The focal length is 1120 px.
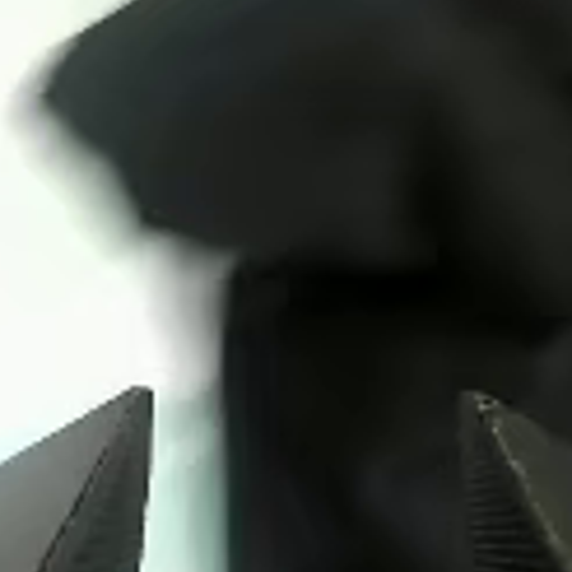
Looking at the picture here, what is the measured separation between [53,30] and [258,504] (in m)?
0.158

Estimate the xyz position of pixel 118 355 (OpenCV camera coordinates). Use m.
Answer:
(-0.049, 0.020, 0.330)

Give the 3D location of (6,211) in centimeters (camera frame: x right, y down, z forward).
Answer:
(-7.5, -2.0, 30.3)

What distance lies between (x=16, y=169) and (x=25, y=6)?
0.043 metres

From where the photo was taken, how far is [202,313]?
0.343 meters

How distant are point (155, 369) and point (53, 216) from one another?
5.8 centimetres

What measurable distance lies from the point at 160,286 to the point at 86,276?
0.079 feet

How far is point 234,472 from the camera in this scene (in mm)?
355

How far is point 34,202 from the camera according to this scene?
307 millimetres

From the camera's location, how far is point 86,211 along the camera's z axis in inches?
12.45

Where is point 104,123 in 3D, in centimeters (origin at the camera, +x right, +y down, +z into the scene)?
(-5.0, -4.5, 31.0)

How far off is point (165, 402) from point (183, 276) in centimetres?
3.9

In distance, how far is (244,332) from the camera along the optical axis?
34.4cm

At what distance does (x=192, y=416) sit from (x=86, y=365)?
0.041 m

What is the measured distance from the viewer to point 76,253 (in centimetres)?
31.7

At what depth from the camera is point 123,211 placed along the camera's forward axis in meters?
0.321

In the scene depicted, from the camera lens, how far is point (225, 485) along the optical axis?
1.180ft

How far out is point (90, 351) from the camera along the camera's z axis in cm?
32.5
